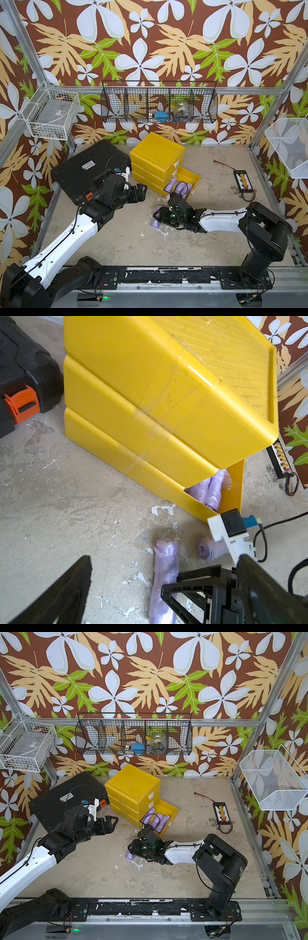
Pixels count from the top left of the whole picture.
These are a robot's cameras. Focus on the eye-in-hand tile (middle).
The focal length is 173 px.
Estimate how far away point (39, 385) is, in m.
0.234
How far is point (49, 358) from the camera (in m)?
0.246
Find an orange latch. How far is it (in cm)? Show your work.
Position in the image: (22, 403)
Edges: (18, 392), (29, 417)
Size in the image = sqrt((29 - 18)^2 + (417 - 392)^2) = 27 px
Real size ≈ 3.8 cm
Depth = focal length * real size / size in the image = 173 * 3.8 / 27 = 24.3 cm
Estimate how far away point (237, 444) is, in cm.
16.8
